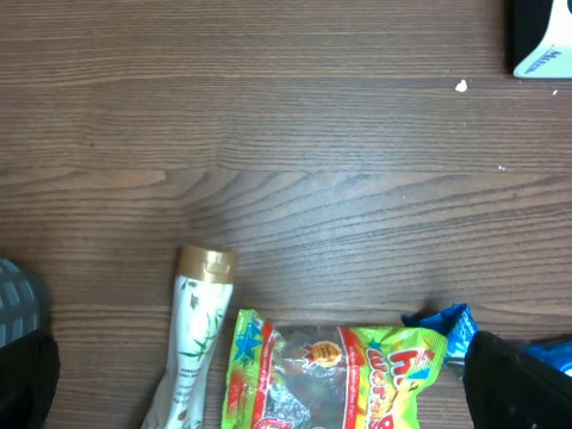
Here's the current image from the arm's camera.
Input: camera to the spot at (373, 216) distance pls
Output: about 363 mm
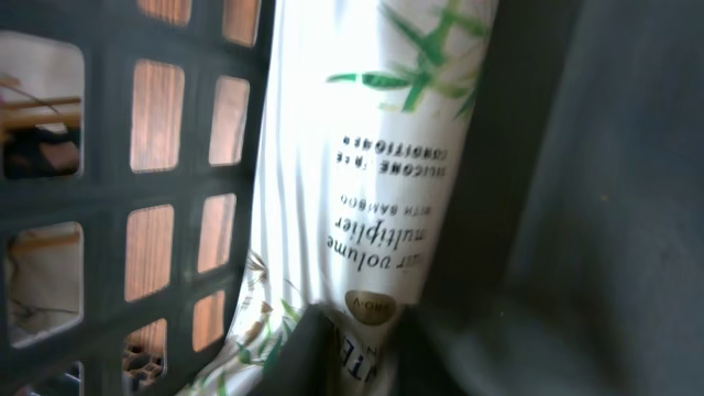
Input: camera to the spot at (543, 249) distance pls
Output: about 94 mm
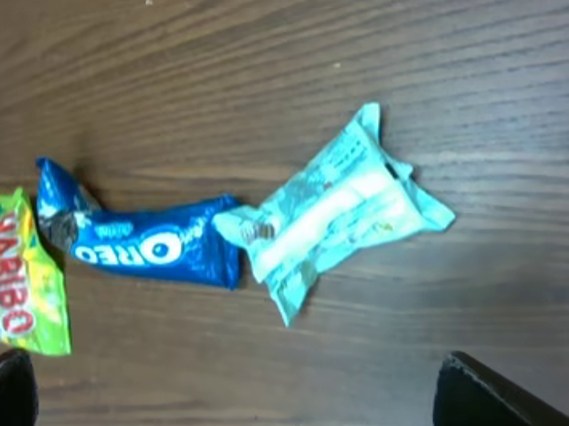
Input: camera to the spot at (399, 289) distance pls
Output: about 319 mm
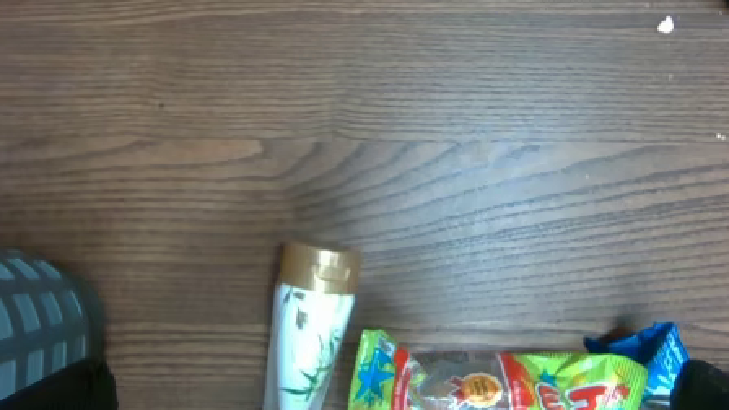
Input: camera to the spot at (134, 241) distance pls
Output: about 358 mm
